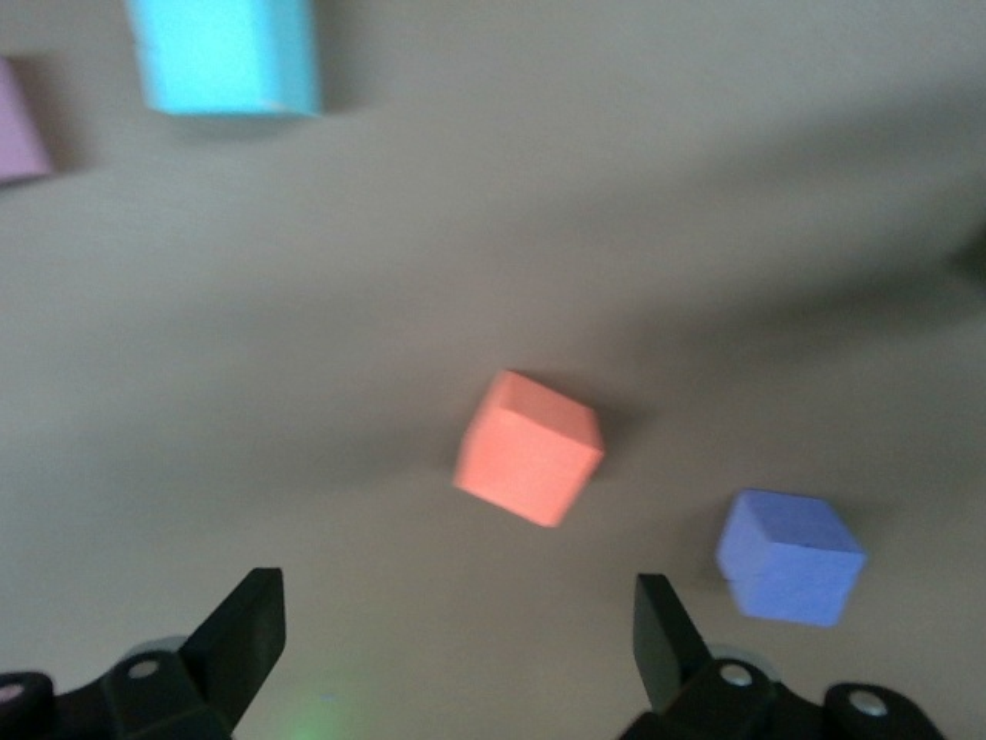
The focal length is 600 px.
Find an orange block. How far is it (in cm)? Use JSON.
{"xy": [532, 446], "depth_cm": 34.6}
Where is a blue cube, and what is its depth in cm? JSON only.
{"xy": [789, 555], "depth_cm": 36.3}
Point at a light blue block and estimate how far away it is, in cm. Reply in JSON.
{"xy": [217, 57], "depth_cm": 27.8}
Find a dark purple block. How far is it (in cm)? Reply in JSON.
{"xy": [33, 165], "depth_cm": 34.0}
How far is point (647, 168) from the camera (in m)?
0.340
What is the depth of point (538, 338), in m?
0.382
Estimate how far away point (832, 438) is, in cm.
39.6
